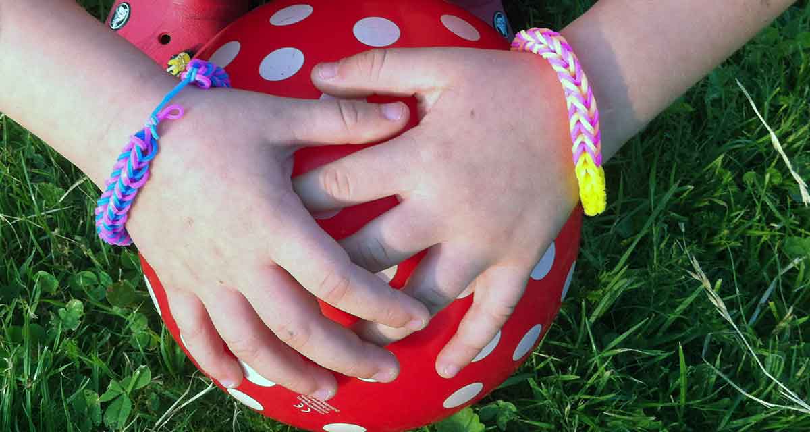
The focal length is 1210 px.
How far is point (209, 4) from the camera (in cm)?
45.4
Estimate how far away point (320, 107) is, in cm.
33.0
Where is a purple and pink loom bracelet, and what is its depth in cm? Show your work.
Pixel: (144, 156)
Endpoints: (98, 235), (204, 61)
Size in pixels = √((204 - 98)² + (235 - 61)²) = 204 px
Physical size ≈ 5.5 cm
Distance from the camera = focal length × physical size / size in pixels = 1210 × 5.5 / 204 = 32.6 cm
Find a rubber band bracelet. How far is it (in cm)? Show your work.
Pixel: (575, 112)
Endpoints: (546, 29), (604, 209)
Size in pixels = √((604 - 546)² + (209 - 29)²) = 189 px
Physical size ≈ 5.4 cm
Distance from the camera = focal length × physical size / size in pixels = 1210 × 5.4 / 189 = 34.6 cm
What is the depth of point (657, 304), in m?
0.449
